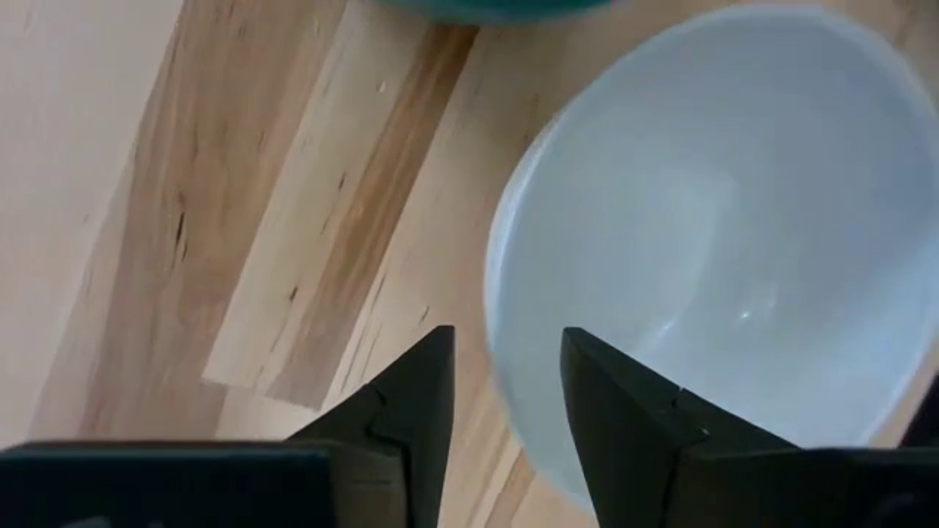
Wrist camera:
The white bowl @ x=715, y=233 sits 11.5 centimeters from the gripper's fingertips.
